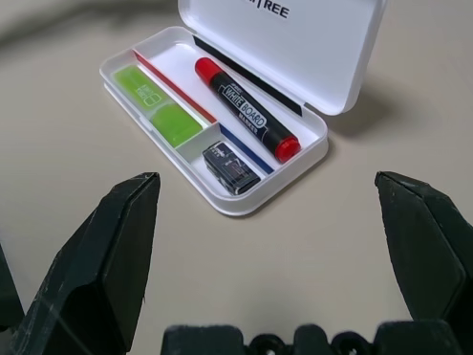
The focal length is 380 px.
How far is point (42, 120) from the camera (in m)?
0.297
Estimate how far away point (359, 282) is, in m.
0.181
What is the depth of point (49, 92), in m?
0.321
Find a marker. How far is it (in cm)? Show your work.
Pixel: (268, 130)
Opposite edges: (237, 116), (254, 99)
Apparent size = √((254 - 237)² + (116 - 99)²) = 24 px
Actual size ≈ 1.6 cm
Distance = focal length · actual size / apparent size = 380 · 1.6 / 24 = 25.3 cm
